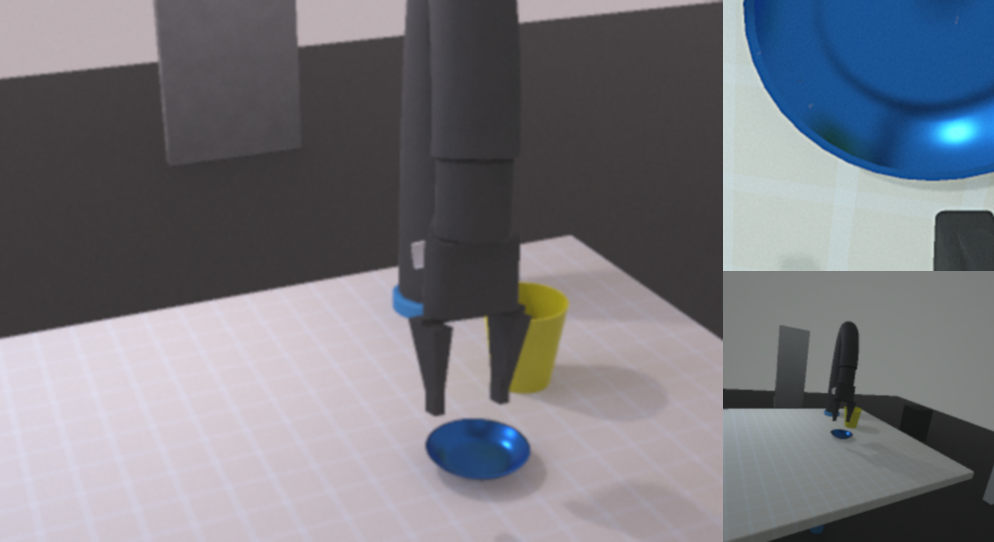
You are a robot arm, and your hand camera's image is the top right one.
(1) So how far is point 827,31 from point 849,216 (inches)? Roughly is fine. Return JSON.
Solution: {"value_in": 3}
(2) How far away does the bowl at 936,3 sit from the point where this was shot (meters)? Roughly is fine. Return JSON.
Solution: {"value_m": 0.18}
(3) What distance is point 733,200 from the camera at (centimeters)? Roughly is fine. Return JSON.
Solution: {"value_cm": 23}
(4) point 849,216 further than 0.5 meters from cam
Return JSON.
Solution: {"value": false}
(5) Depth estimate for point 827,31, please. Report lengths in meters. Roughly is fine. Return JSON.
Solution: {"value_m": 0.18}
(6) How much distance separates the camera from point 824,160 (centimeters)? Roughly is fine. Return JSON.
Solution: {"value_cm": 21}
